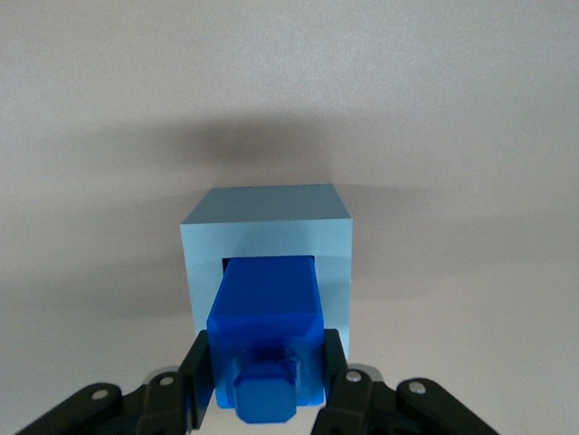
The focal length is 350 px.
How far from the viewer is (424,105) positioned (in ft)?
0.789

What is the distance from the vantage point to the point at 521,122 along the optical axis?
0.806ft

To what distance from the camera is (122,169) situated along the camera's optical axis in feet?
0.820

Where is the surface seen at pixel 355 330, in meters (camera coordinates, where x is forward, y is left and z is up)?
(0.299, -0.053, -0.096)

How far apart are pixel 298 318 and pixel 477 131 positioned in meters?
0.197

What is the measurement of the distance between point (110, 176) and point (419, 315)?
26.8 cm

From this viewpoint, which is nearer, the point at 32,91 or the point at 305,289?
the point at 305,289

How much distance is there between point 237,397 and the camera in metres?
0.126

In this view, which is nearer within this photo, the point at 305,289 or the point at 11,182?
the point at 305,289

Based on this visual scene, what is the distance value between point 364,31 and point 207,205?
0.151 m

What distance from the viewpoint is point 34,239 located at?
10.44 inches

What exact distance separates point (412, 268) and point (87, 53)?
27.9cm

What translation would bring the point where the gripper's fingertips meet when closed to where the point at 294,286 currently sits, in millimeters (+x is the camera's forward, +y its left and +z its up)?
(6, -10, 22)

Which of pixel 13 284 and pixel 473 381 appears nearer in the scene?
pixel 13 284

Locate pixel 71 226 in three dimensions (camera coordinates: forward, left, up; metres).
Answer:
(0.262, 0.169, -0.006)

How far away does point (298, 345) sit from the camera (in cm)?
13.7

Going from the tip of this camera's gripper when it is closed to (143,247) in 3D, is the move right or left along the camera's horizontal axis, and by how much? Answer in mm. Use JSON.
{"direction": "left", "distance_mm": 107}

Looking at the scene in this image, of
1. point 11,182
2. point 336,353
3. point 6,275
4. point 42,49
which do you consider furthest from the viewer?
point 6,275

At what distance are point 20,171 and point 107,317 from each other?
0.426ft

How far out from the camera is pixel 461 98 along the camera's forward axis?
0.786ft

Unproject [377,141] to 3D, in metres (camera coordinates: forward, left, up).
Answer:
(0.248, -0.060, 0.054)

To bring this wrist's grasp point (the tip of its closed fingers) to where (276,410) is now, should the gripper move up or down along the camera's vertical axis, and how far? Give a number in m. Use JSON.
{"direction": "down", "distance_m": 0.018}

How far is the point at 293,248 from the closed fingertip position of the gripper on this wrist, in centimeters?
5.1

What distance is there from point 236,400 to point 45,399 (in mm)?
295

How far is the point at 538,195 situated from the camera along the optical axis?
0.263 m

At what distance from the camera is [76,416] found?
0.092m

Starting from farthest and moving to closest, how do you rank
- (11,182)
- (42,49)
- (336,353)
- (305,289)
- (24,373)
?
(24,373) → (11,182) → (42,49) → (305,289) → (336,353)
